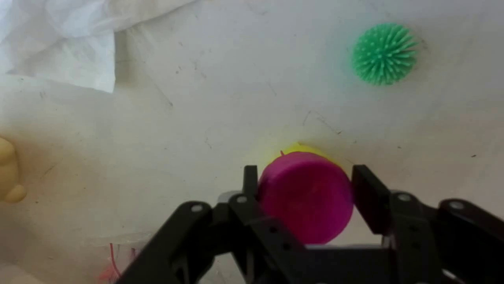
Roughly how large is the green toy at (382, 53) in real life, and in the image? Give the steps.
Physical size ≈ 4.0 cm
Edges: (352, 49), (415, 58)
Size in the image = √((415 − 352)² + (58 − 49)²) = 64 px
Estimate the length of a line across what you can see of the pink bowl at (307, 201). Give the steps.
Physical size ≈ 6.3 cm
Edges: (270, 163), (346, 225)
Size in the image = √((346 − 270)² + (225 − 163)²) = 98 px
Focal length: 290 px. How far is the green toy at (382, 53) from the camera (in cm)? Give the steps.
Distance from the camera = focal length × physical size ÷ size in the image = 290 × 4.0 ÷ 64 = 18.1 cm
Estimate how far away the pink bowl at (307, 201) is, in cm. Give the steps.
Distance from the camera = focal length × physical size ÷ size in the image = 290 × 6.3 ÷ 98 = 18.6 cm
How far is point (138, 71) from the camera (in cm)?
19.0
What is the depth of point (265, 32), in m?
0.189
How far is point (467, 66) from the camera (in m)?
0.214
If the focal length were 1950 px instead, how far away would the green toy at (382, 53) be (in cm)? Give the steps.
Distance from the camera = focal length × physical size ÷ size in the image = 1950 × 4.0 ÷ 64 = 121.9 cm
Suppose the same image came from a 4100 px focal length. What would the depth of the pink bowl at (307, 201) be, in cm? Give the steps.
Distance from the camera = focal length × physical size ÷ size in the image = 4100 × 6.3 ÷ 98 = 263.6 cm
